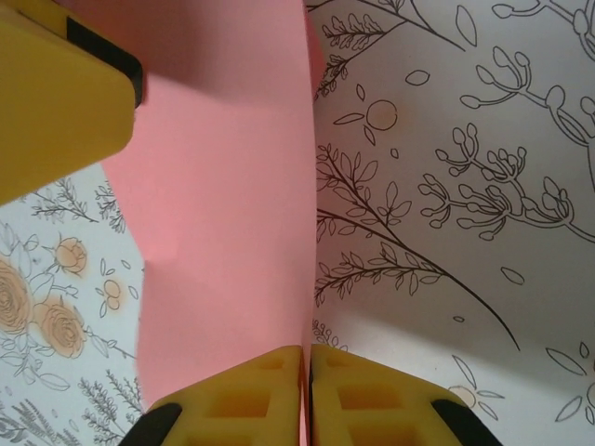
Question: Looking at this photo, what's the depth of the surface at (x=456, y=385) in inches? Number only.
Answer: 4.4

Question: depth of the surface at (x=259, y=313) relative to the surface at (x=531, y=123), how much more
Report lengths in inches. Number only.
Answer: 1.5

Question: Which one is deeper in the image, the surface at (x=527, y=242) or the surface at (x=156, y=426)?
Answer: surface at (x=527, y=242)

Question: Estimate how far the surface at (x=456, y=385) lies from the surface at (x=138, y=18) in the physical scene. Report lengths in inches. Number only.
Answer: 6.1

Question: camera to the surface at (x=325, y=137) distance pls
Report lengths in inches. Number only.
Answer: 4.5

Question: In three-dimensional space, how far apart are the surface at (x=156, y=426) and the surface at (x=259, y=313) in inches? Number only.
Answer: 3.0

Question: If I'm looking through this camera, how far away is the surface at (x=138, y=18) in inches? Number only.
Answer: 4.7

